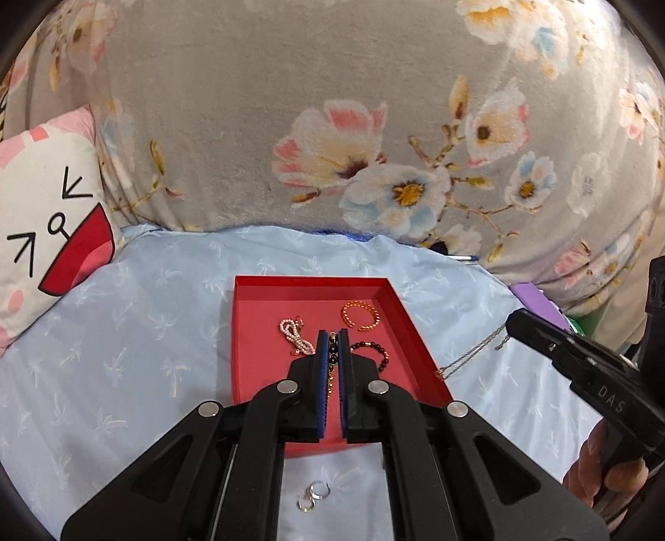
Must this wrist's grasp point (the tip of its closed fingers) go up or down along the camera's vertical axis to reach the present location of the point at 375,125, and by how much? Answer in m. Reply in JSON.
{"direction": "up", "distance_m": 0.270}

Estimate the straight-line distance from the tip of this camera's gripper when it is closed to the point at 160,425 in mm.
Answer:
238

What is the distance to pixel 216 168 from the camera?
39.1 centimetres

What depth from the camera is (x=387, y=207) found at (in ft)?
1.63

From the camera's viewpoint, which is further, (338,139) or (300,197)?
(300,197)

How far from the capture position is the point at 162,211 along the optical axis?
426mm

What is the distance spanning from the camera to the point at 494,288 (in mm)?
548

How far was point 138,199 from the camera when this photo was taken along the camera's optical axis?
395 millimetres

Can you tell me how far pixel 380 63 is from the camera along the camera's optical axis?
0.28 metres

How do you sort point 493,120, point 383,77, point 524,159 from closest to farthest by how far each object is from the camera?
point 383,77 < point 493,120 < point 524,159

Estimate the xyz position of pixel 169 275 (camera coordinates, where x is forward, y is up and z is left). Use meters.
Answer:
(0.353, -0.008, 0.263)

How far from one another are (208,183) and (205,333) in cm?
26.8

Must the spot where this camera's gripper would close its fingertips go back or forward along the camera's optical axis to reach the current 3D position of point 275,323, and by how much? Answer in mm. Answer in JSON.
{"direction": "forward", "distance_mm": 223}

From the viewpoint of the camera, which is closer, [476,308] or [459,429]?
[459,429]

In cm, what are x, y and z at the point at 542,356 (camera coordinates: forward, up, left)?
(40.5, -19.4, -46.9)

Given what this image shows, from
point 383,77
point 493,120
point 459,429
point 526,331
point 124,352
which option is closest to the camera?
point 459,429

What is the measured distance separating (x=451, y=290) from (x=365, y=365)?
1.475ft

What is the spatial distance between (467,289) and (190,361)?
0.52 m

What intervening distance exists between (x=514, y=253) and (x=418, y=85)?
51.0cm

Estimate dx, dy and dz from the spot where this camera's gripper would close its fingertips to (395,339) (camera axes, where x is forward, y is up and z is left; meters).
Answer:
(0.249, -0.073, -0.097)

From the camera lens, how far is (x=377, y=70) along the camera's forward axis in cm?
29.2

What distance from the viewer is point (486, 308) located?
1.583 feet

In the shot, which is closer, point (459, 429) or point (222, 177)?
point (459, 429)

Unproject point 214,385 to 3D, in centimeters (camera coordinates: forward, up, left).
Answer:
(25.6, -13.6, 14.0)

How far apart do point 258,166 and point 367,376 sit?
1.346ft

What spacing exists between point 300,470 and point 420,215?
508 mm

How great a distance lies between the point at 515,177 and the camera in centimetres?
43.5
